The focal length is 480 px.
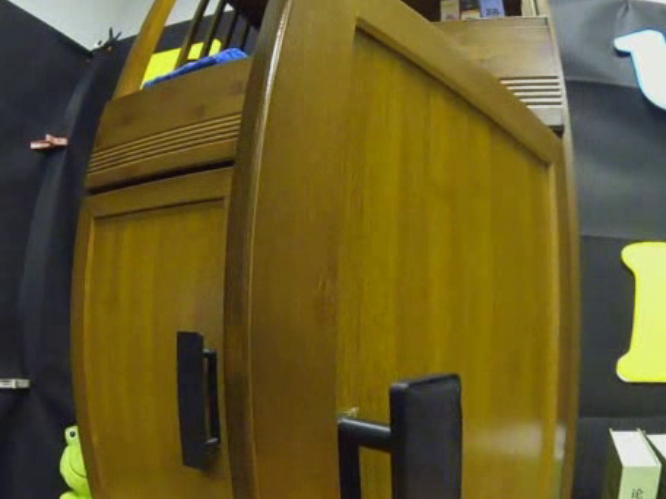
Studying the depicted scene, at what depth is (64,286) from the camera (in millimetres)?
1053

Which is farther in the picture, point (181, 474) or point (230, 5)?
point (230, 5)

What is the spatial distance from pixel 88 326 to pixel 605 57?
46.96 inches

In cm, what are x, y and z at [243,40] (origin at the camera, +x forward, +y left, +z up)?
(95.7, 22.4, 54.0)

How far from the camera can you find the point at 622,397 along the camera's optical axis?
2.578 ft

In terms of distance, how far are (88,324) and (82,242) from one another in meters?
0.112

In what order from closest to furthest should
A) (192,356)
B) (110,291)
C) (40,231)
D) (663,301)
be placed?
1. (192,356)
2. (110,291)
3. (663,301)
4. (40,231)

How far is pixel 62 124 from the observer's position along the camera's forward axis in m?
1.139

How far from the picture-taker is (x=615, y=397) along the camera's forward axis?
79.2 centimetres

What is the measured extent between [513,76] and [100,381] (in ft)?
1.867

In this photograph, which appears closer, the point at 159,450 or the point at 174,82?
the point at 159,450

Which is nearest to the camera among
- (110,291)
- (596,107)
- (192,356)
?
(192,356)

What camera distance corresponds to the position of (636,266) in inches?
31.91

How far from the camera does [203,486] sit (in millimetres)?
429

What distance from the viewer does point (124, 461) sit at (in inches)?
18.65

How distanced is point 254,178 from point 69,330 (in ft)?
3.734

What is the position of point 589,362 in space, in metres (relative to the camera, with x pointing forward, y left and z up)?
(0.824, -0.521, -0.258)

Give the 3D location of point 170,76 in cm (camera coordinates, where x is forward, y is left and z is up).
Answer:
(59.0, 23.7, 27.6)

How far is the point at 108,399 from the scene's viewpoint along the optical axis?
0.484 meters

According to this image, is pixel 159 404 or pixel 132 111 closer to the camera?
pixel 159 404

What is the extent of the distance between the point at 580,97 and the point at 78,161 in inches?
49.32

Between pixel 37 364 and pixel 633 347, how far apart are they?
1397 millimetres

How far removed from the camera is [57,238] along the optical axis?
106.9cm
